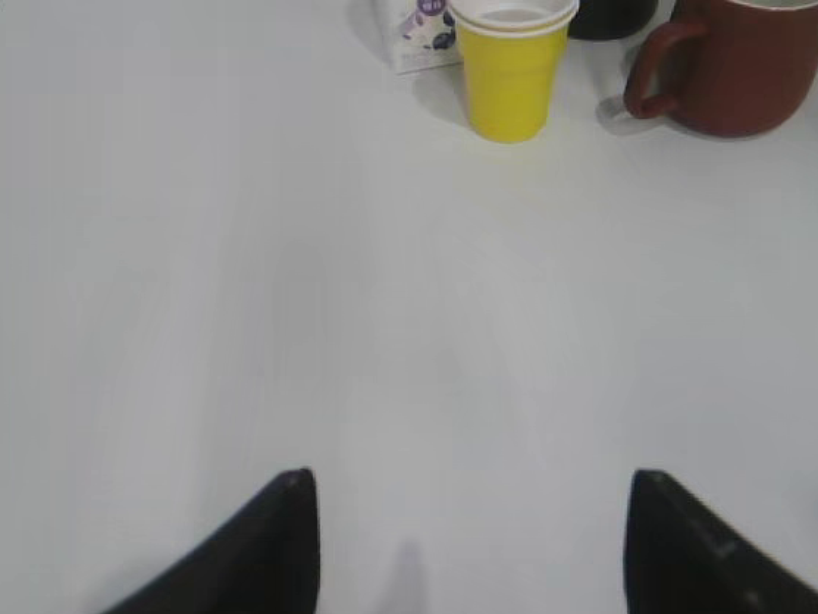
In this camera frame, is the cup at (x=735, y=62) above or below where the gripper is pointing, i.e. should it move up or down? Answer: up
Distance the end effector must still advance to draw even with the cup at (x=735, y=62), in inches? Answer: 12.8
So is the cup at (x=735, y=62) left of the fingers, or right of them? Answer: right
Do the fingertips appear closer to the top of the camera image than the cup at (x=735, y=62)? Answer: no
